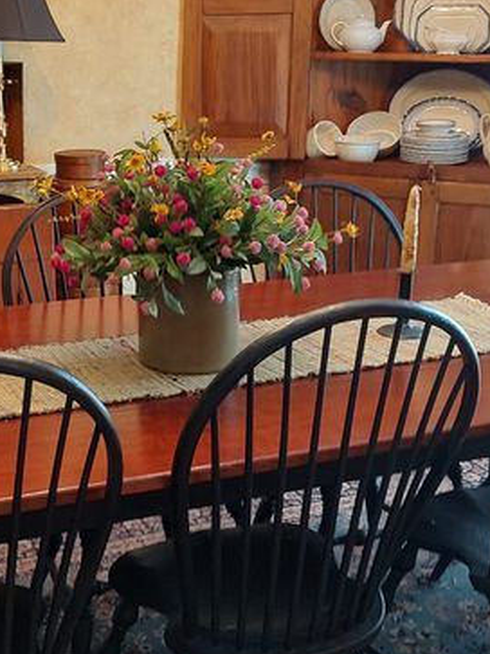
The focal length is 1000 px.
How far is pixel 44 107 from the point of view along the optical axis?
149 inches

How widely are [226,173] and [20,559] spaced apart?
56.2 inches

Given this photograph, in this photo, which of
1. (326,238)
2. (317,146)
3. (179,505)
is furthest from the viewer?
(317,146)

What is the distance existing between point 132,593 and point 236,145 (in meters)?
2.51

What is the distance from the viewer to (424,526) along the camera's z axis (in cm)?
200

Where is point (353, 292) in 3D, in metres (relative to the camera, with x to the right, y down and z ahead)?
(0.26, -0.08, 2.45)

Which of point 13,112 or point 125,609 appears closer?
point 125,609

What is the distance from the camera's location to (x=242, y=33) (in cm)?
392

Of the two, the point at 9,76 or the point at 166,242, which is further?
the point at 9,76

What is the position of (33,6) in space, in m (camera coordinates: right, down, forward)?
(-0.70, -1.05, 3.25)

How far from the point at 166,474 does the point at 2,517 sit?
0.81 feet

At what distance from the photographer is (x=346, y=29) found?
13.2ft

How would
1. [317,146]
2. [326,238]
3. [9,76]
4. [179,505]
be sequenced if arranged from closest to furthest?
[179,505]
[326,238]
[9,76]
[317,146]

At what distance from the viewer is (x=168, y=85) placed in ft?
13.1

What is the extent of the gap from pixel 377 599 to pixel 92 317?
87 centimetres

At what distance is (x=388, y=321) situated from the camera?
2.23m

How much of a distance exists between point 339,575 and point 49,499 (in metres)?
0.51

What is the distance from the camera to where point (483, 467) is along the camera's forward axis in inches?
131

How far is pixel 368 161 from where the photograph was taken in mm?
4086

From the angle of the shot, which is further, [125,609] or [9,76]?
[9,76]

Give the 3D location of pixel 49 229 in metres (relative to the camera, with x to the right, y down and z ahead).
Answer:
(-0.64, -0.32, 3.26)

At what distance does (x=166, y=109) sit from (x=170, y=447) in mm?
2664

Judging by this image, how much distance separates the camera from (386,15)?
14.0 feet
